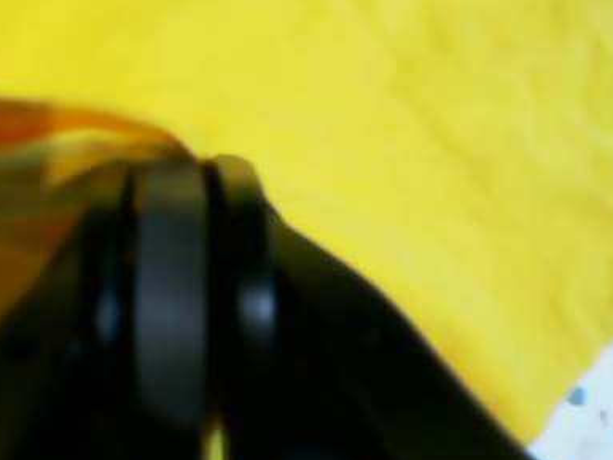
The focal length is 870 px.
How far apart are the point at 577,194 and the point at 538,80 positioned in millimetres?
41

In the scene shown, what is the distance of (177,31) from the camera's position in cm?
22.3

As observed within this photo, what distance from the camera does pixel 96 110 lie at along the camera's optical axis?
8.01 inches

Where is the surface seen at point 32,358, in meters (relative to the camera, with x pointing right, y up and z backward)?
(-0.026, -0.012, -0.079)

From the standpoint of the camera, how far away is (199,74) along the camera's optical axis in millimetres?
226

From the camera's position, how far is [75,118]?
7.84 inches

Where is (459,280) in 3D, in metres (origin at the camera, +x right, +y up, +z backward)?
(0.045, -0.016, -0.274)

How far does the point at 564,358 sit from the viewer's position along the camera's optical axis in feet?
0.979

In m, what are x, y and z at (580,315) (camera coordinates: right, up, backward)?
(0.089, -0.029, -0.305)

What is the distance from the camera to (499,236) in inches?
11.26

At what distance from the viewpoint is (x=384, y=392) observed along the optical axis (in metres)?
0.076

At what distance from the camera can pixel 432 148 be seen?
10.77 inches

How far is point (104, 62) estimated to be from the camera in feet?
0.687
